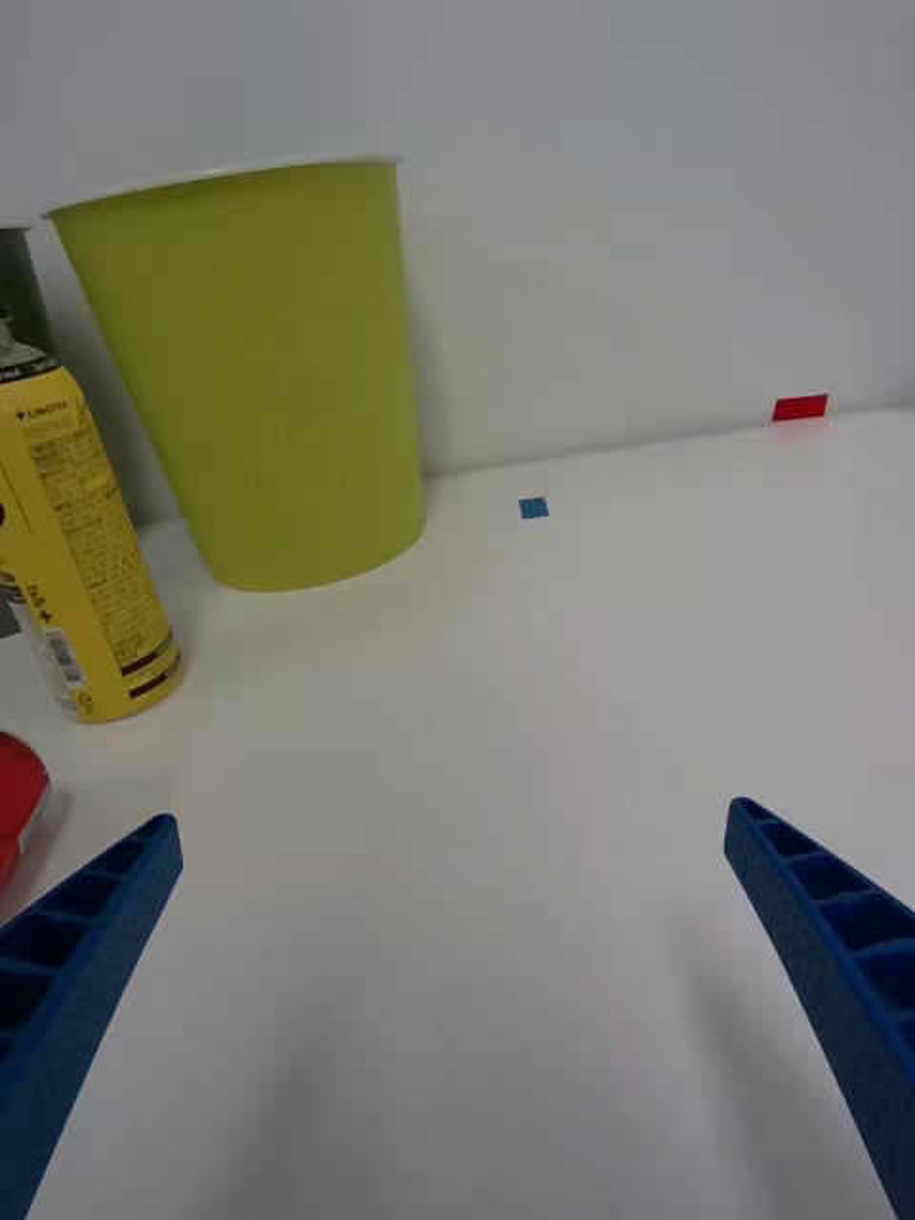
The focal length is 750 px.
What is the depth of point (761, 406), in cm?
61.4
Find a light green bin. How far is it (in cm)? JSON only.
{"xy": [267, 370], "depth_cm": 40.0}
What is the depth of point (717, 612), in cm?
37.7
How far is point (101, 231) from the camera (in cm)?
36.4
